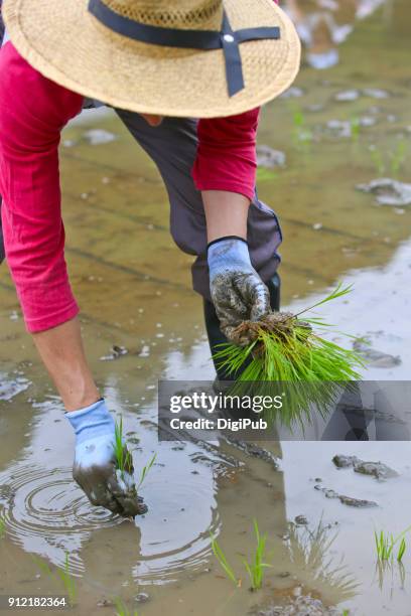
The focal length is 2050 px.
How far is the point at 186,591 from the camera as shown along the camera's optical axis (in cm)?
445

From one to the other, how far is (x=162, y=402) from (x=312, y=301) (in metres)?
1.11

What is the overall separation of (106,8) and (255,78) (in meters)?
0.32

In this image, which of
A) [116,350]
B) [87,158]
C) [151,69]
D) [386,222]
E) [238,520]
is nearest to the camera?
[151,69]

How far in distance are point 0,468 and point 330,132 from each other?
463 centimetres

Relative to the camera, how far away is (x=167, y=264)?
7409 millimetres

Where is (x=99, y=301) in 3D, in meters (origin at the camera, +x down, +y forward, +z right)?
(-0.02, 7.00, -0.36)

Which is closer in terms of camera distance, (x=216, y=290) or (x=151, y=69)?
(x=151, y=69)

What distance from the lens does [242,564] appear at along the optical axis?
460 cm

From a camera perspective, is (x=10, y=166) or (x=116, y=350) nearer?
(x=10, y=166)

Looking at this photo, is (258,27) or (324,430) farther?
(324,430)

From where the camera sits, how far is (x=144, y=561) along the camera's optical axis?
465 cm

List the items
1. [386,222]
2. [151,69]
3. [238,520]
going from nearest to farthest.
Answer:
[151,69] → [238,520] → [386,222]

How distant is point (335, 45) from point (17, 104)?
26.6ft

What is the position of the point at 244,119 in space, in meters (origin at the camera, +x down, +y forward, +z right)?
(-0.45, 4.88, 0.09)

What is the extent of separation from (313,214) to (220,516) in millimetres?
3254

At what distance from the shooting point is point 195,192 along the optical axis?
5.26 meters

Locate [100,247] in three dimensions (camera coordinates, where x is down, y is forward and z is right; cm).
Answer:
(-23, 772, -40)

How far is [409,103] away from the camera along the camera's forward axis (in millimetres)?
10229

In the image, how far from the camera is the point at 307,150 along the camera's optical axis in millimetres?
9262

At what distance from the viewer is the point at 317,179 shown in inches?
341

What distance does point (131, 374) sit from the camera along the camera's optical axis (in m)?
6.16

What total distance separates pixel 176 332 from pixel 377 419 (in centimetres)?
115
